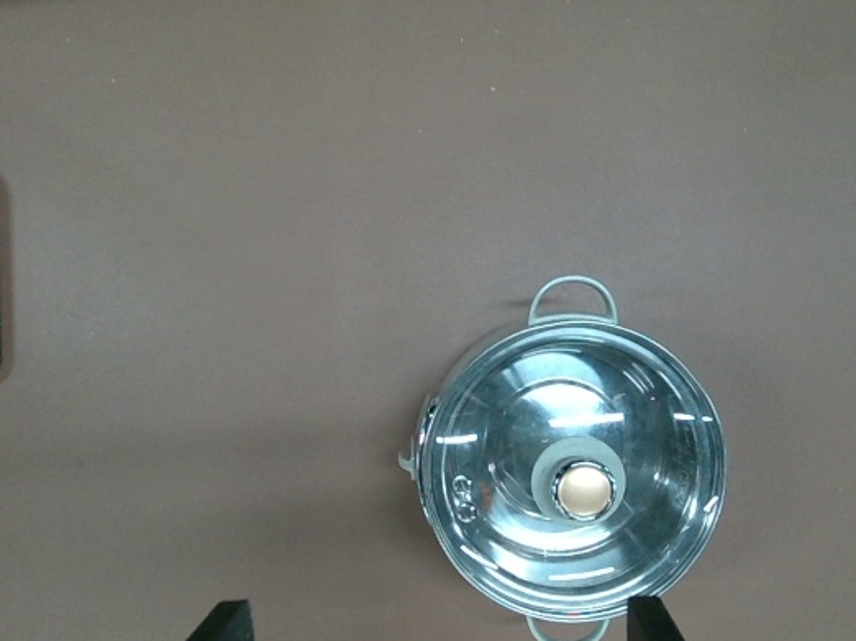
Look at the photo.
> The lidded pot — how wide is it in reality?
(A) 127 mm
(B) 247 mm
(B)
